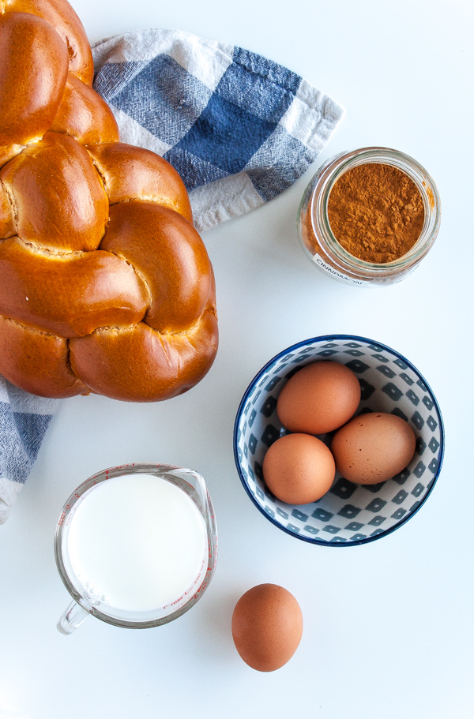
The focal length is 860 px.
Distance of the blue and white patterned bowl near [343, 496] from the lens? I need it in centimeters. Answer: 56.8 centimeters.
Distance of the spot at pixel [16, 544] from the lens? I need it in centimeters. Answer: 58.7 centimeters.
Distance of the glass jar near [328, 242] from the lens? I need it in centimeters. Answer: 52.3 centimeters.
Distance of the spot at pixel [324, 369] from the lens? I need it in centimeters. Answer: 53.5 centimeters.
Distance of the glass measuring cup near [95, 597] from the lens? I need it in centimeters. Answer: 53.5 centimeters.
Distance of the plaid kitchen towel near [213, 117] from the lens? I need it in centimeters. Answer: 57.5 centimeters.
